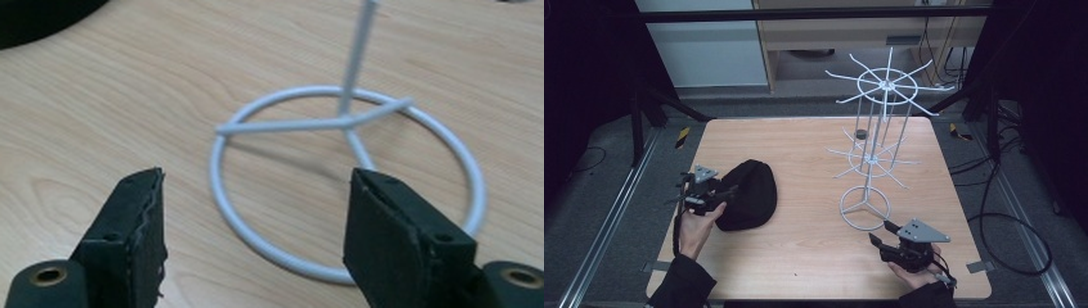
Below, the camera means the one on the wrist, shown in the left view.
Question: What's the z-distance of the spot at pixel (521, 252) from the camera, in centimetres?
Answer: roughly 19.6 cm

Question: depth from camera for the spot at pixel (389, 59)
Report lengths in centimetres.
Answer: roughly 30.7 cm

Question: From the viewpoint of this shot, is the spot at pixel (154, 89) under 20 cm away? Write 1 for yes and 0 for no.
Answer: 0

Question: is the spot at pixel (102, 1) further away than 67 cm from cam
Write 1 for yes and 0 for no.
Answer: 0

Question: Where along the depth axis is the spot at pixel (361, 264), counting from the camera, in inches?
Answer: roughly 3.9 in

